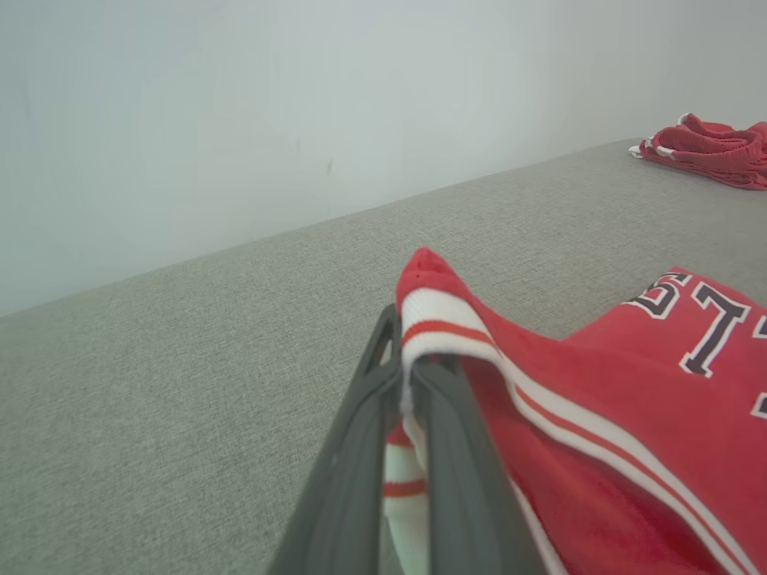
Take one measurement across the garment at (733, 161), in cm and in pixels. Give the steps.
Real span ~ 5.7 cm
Edge pixels: (731, 185), (737, 130)
Apparent span = sqrt((737 - 731)**2 + (185 - 130)**2) = 55 px
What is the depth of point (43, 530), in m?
0.150
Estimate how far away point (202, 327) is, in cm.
24.7
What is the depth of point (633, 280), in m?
0.264
